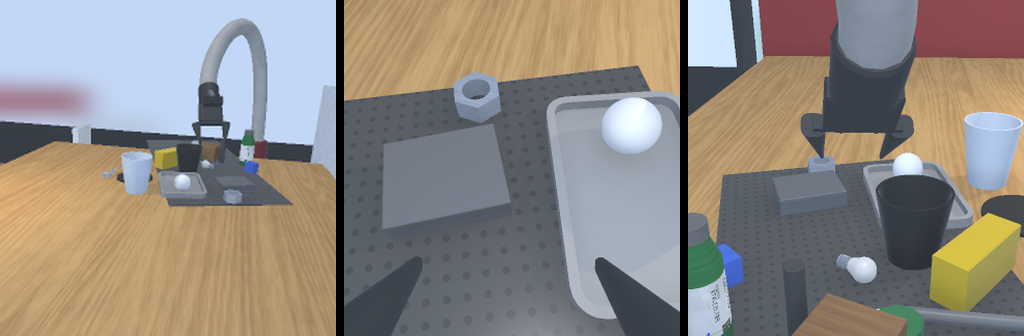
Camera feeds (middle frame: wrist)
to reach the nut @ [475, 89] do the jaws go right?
no
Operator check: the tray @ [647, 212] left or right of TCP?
right
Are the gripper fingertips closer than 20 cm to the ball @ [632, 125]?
yes
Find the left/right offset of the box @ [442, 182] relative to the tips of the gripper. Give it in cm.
4.7 cm to the left
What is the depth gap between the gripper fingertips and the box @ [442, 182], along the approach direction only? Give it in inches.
4.0 in
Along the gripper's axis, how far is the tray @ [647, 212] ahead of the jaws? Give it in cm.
10.1 cm
